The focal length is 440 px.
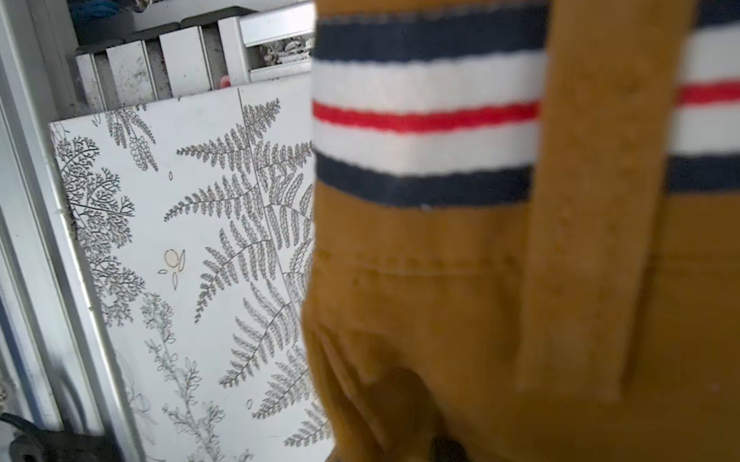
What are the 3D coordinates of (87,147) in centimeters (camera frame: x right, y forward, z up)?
(-12.3, 19.9, 3.5)

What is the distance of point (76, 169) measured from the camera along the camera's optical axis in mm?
204

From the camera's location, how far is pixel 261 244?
0.181m

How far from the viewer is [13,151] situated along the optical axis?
214 mm

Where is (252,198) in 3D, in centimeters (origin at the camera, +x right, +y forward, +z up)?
(-4.6, 17.7, 1.2)

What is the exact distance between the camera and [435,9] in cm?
5.9

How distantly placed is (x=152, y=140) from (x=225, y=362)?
0.095 meters

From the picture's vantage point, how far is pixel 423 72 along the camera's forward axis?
6.1cm

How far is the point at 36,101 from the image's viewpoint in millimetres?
202

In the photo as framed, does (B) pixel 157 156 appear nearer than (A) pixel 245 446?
Yes

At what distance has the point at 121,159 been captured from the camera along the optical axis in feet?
0.638

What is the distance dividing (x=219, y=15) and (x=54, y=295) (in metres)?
0.156

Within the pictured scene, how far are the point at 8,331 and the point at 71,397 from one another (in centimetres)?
4.8

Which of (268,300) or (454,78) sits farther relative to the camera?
(268,300)

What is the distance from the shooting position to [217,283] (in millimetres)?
193

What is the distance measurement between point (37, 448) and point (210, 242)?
17.0 centimetres

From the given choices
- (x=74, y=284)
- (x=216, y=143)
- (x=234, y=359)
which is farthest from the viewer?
(x=74, y=284)

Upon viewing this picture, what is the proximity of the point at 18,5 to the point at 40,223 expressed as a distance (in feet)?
0.301

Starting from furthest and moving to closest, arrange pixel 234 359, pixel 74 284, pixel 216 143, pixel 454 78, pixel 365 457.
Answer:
1. pixel 74 284
2. pixel 234 359
3. pixel 216 143
4. pixel 365 457
5. pixel 454 78

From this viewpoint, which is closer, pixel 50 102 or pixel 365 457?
pixel 365 457

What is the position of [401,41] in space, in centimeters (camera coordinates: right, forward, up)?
(0.5, 6.1, 2.5)

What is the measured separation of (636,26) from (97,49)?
8.23 inches

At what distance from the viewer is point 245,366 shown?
0.200 metres
